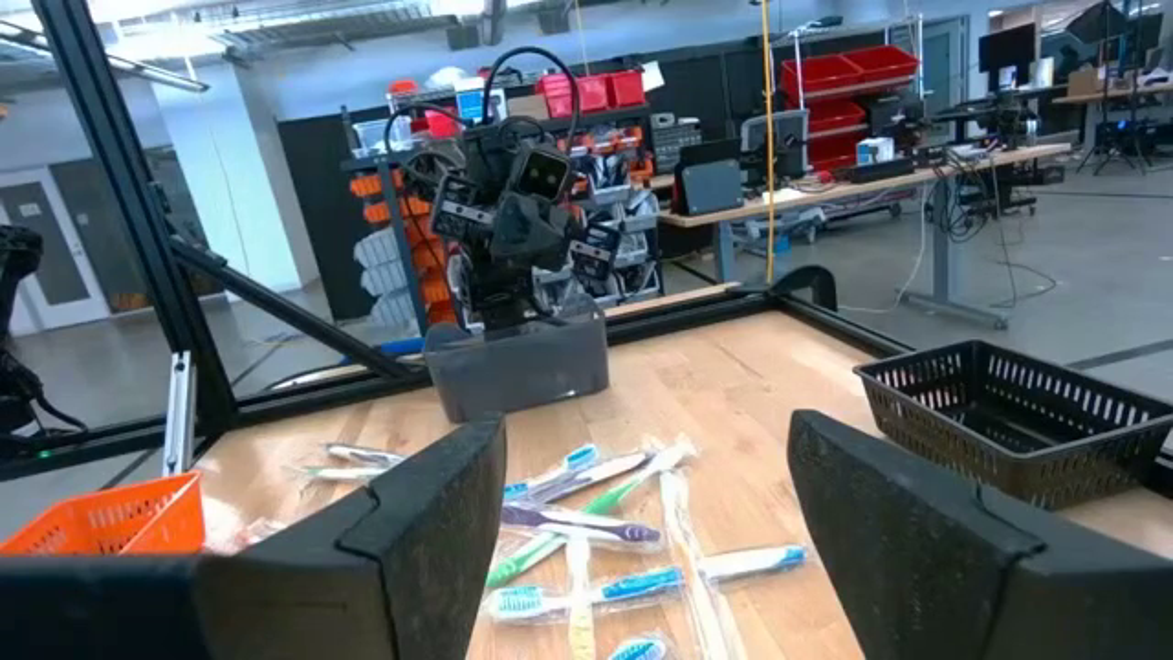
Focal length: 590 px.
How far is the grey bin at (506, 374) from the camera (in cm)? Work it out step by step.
Physical size ≈ 18.1 cm
Opposite edges: (431, 377), (606, 339)
Size in the image = √((606 - 431)² + (377 - 339)²) = 179 px
Distance from the camera = focal length · physical size / size in the image = 590 · 18.1 / 179 = 59.7 cm
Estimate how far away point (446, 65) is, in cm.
500.4
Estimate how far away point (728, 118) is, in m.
4.955
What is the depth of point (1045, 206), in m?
4.818
